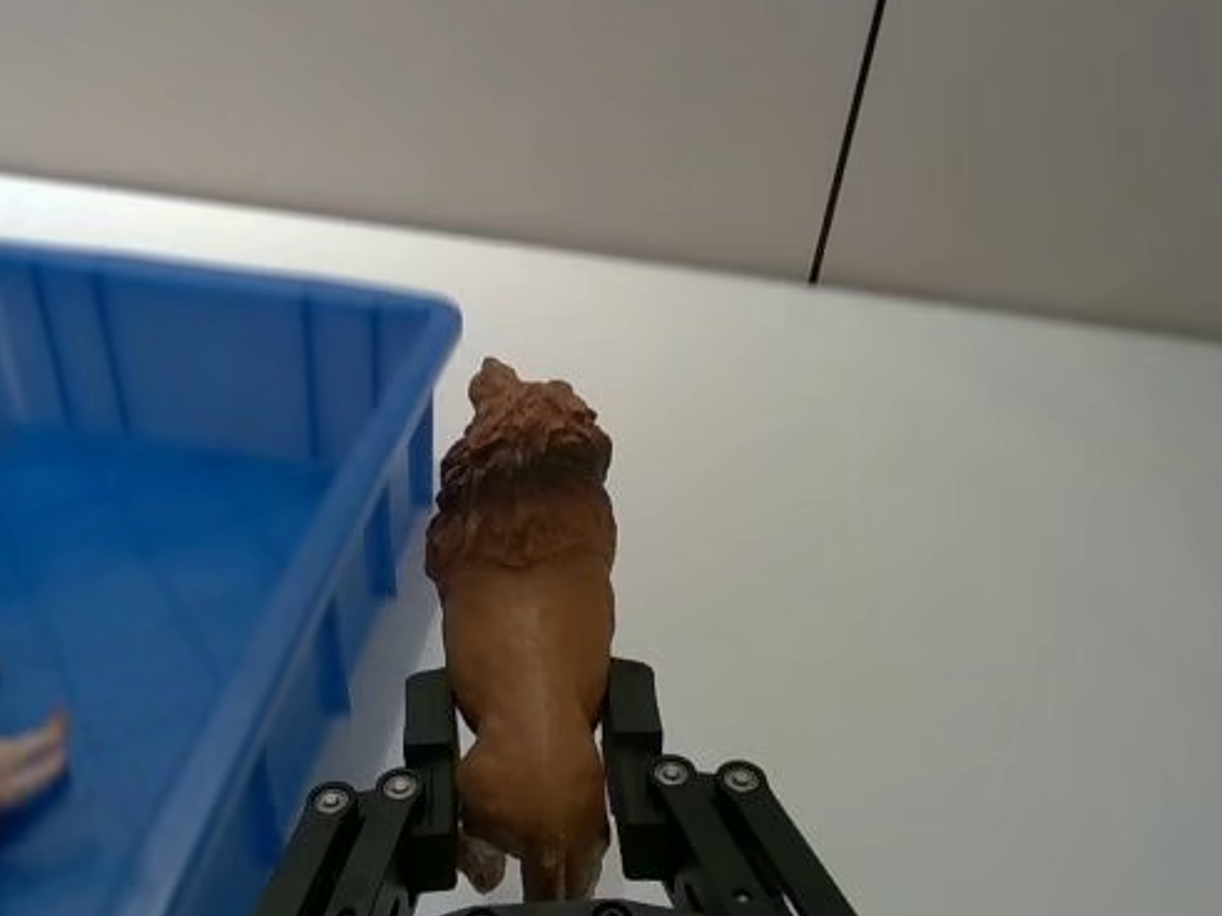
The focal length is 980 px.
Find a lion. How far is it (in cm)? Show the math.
Pixel: (516, 558)
Endpoints: (441, 629), (613, 629)
Size in pixels = 613 - 441 = 172 px
Physical size ~ 2.9 cm
Depth = focal length * physical size / size in pixels = 980 * 2.9 / 172 = 16.5 cm
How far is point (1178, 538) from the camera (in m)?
0.36
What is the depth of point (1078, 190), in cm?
47.1
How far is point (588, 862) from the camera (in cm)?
14.9
